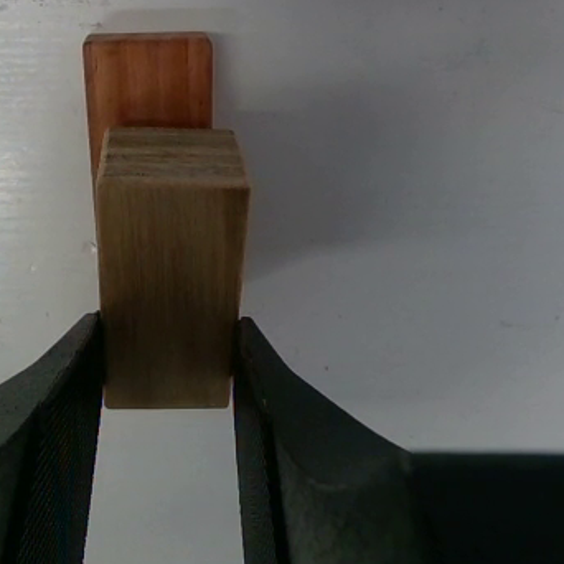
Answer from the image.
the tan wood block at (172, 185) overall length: 6.3 cm
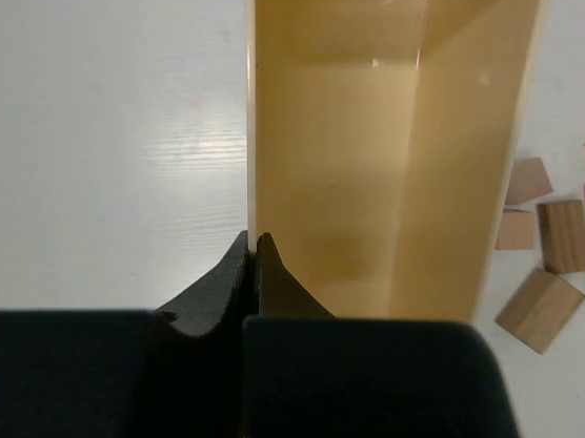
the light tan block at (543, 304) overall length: 5.8 cm
